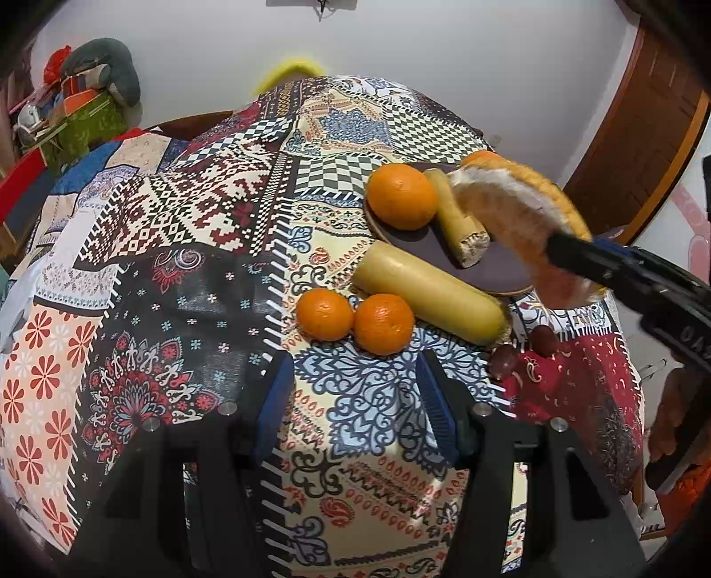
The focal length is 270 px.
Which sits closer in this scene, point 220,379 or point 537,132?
point 220,379

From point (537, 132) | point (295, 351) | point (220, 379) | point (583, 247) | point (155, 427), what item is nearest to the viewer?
point (155, 427)

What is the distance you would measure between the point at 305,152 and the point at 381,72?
1179mm

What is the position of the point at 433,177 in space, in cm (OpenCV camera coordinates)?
(7.5, -10.8, 24.5)

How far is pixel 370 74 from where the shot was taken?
3.498 ft

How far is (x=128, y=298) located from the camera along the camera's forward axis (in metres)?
0.139

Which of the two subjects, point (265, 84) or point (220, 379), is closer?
point (220, 379)

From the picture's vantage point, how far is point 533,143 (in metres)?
1.439

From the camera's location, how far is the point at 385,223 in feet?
0.747

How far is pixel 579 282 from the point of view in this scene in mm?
109

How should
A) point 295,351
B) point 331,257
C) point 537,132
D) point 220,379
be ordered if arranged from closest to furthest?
point 220,379, point 295,351, point 331,257, point 537,132

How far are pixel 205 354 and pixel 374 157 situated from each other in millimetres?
296

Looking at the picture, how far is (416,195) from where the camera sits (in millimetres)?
204

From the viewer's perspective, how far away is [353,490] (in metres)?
0.104

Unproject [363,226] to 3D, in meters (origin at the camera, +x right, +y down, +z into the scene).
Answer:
(0.007, -0.051, 0.224)

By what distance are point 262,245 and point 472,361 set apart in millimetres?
167

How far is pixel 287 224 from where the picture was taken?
202mm

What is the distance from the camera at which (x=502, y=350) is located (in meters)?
0.158

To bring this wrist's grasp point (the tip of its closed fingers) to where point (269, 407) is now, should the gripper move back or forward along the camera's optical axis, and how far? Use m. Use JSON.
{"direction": "back", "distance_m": 0.051}

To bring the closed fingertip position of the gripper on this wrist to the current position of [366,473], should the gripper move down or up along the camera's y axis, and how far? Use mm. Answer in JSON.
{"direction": "down", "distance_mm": 56}

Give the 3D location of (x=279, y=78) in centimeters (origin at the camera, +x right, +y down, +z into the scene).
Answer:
(-36.7, -100.3, 99.6)

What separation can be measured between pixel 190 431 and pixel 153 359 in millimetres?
85

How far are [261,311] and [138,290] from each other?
0.090m

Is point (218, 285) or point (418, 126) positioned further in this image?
point (418, 126)

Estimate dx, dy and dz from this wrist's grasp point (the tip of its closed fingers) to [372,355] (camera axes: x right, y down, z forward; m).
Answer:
(0.010, 0.006, 0.030)

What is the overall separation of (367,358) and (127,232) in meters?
0.222

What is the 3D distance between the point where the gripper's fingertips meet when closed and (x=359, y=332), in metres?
0.024
